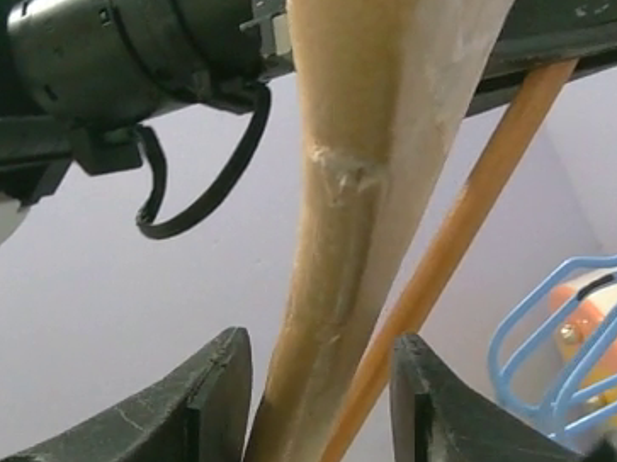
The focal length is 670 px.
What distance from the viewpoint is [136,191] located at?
2.436 ft

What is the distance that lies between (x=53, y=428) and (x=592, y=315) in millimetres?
551

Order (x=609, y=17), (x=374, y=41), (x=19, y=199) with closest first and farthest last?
(x=374, y=41), (x=609, y=17), (x=19, y=199)

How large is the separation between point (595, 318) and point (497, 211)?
0.869 ft

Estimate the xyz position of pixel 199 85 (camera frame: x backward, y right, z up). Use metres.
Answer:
(-0.209, -0.033, 0.044)

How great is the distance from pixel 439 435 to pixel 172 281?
2.209 ft

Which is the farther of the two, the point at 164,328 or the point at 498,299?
the point at 498,299

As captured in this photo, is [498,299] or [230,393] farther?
[498,299]

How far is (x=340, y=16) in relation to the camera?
0.268ft

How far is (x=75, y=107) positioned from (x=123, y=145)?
0.078ft

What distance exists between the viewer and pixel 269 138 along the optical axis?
784 mm

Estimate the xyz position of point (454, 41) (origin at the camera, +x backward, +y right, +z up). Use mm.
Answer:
(-90, 20, 25)

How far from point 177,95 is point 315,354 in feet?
0.436

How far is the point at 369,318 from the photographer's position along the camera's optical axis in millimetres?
110

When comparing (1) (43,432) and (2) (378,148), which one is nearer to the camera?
(2) (378,148)

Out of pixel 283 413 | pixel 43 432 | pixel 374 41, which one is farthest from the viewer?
pixel 43 432

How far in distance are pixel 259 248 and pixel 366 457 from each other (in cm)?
27.3

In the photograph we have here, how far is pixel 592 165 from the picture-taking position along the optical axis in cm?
82.9

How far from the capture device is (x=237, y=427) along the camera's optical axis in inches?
5.18

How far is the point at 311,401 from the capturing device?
11.9 cm

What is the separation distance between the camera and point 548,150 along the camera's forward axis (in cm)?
87.2

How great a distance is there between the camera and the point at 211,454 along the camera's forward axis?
0.109 m

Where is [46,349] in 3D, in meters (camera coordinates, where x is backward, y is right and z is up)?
(-0.700, -0.270, -0.123)
